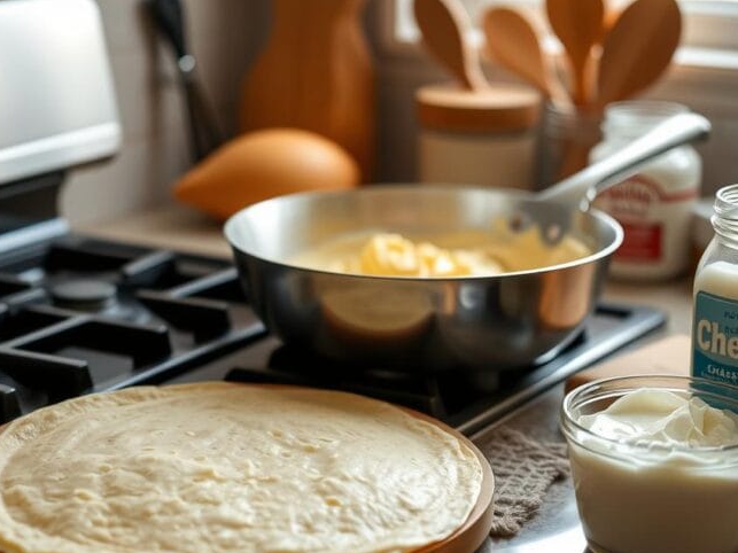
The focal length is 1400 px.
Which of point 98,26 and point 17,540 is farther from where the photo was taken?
point 98,26

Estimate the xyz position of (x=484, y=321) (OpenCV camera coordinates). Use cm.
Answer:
(9, 3, 106)

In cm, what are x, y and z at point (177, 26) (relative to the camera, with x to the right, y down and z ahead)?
(-22, -29, 165)

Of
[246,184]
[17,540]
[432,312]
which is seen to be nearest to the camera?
[17,540]

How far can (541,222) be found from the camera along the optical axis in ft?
4.21

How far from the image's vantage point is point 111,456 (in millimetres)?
912

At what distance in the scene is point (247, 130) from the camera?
1.75 m

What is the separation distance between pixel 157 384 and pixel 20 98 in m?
0.40

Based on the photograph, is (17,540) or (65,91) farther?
(65,91)

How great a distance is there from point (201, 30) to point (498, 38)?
1.30 ft

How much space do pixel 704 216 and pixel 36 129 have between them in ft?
2.24

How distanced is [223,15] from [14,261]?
50 centimetres

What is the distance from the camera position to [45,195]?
1488mm

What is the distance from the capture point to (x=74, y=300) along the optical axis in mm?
1308

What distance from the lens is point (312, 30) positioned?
5.54 ft

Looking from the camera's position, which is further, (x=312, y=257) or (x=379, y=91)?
(x=379, y=91)

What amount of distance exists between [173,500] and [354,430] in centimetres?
17

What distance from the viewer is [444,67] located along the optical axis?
161 cm

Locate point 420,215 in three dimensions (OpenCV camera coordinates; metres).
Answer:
(0.05, -0.06, 1.33)

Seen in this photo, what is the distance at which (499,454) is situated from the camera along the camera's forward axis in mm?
1008

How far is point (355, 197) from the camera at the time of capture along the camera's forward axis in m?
1.33

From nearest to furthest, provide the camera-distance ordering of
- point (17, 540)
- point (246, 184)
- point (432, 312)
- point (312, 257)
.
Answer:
1. point (17, 540)
2. point (432, 312)
3. point (312, 257)
4. point (246, 184)

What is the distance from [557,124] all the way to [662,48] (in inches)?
5.6
